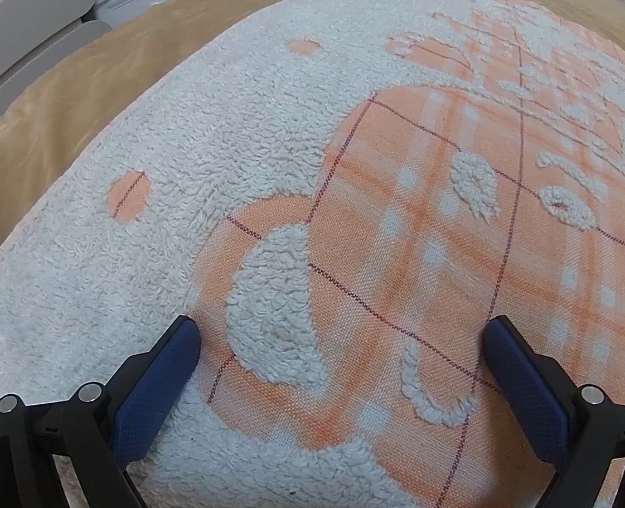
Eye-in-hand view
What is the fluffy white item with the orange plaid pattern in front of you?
It is a towel with a cartoon-like pattern.
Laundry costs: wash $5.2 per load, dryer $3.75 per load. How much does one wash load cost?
$5.2 per load
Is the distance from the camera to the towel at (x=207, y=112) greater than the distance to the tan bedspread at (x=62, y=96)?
No.
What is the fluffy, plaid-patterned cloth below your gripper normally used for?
Drying things off
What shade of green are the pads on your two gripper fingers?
Blue
